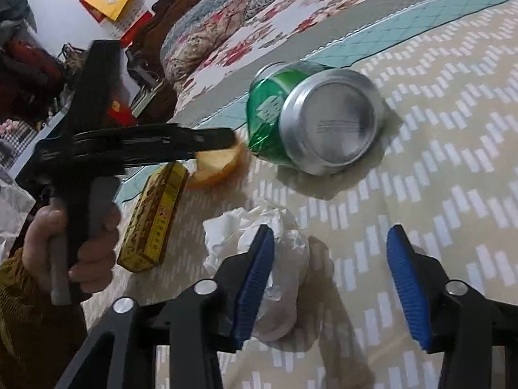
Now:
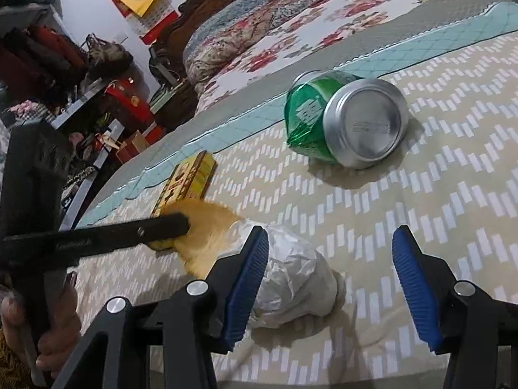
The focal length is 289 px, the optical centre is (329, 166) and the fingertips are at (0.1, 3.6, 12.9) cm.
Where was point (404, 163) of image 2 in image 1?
[385, 165]
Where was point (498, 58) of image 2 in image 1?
[487, 32]
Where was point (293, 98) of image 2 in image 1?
[254, 96]
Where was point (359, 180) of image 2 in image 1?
[334, 188]
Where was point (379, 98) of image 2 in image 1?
[345, 91]
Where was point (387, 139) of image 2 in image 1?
[359, 139]
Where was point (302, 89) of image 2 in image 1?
[263, 85]
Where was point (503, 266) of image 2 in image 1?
[510, 290]
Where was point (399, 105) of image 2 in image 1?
[370, 98]
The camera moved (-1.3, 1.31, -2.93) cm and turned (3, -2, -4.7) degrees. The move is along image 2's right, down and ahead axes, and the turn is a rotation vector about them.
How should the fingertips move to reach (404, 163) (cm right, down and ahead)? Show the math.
Same point in image 1: (385, 165)
Lens distortion: small
With the camera's turn undone = (385, 165) rotated by (-3, 2, 4.7) degrees = (395, 185)
Shift in y = 185 - 163 = 22 px
Pixels from centre = 185 - 166 = 19 px
Depth = (focal length * move down - pixels from centre * move ahead) / shift = (289 * 1.31 - 19 * (-2.93)) / 22 = (378.59 - (-55.67)) / 22 = 434.26 / 22 = 19.7 cm
Right of the camera ≈ 5.3 cm
Down from the camera ≈ -0.2 cm
Offset = (right, down, depth) - fingertips = (5.3, -0.2, 19.7) - (0.1, 3.6, 12.9) = (5.2, -3.8, 6.8) cm
Would closing now pinch that exact spot? no
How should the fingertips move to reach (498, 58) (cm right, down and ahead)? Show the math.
Same point in image 1: (487, 32)
Lens distortion: too large to triangulate
Depth ≈ 23.3 cm
Right of the camera ≈ 16.6 cm
Down from the camera ≈ -10.6 cm
Offset = (right, down, depth) - fingertips = (16.6, -10.6, 23.3) - (0.1, 3.6, 12.9) = (16.5, -14.2, 10.4) cm
Would closing now pinch that exact spot? no
